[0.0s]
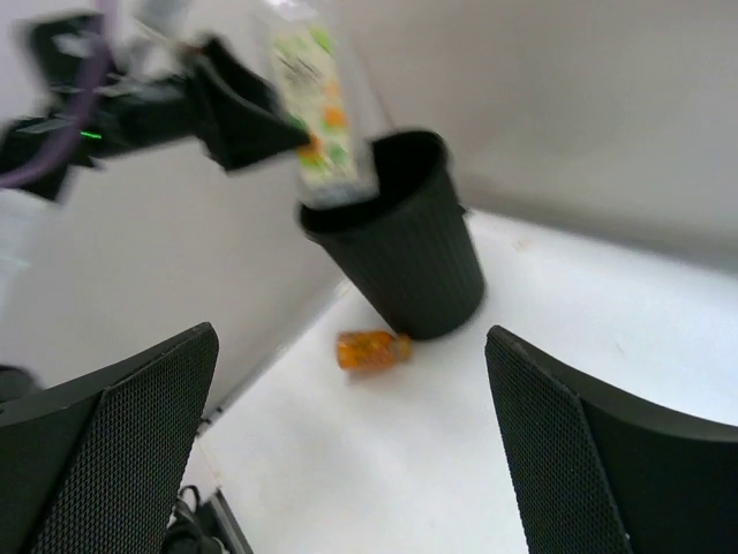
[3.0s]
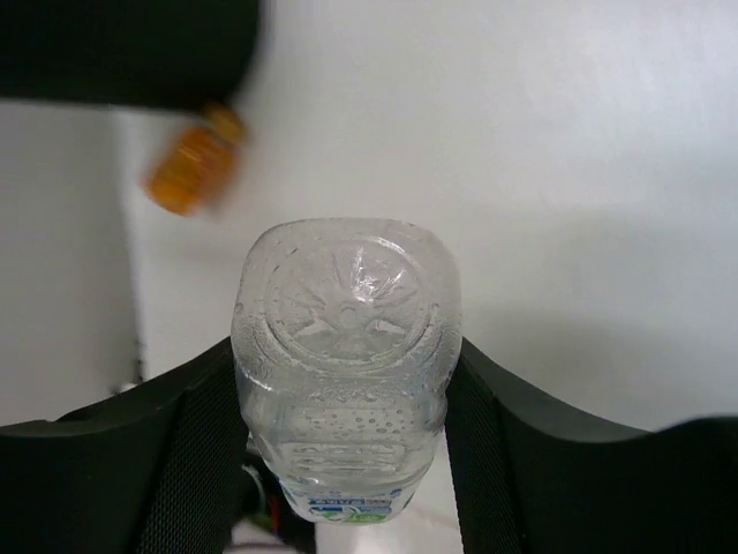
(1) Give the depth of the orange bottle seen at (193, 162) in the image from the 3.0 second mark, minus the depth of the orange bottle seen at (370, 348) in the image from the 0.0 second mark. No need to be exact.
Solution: -10 inches.
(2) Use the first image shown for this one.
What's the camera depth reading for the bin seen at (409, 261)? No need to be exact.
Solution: Around 25 inches.
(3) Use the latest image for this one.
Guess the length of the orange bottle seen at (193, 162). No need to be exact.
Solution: Around 5 inches.
